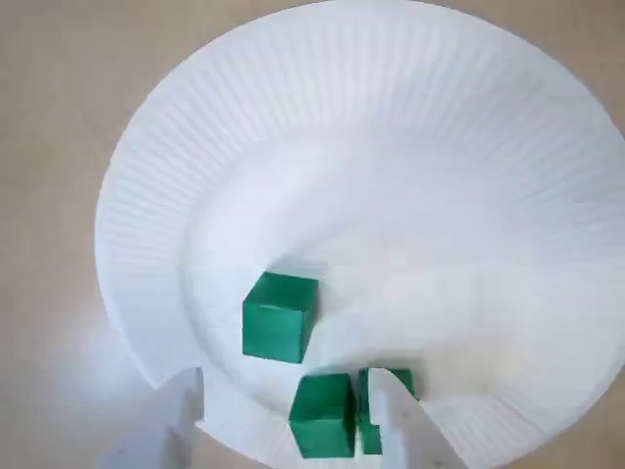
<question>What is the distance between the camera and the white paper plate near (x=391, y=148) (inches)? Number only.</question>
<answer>4.6</answer>
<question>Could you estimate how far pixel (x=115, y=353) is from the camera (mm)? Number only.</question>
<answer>193</answer>
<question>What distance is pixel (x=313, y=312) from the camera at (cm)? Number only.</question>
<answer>13.7</answer>
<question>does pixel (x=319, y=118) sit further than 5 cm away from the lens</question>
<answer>Yes</answer>
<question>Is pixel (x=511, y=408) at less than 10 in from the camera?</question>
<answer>Yes</answer>
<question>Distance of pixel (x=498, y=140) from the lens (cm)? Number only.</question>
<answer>10.8</answer>
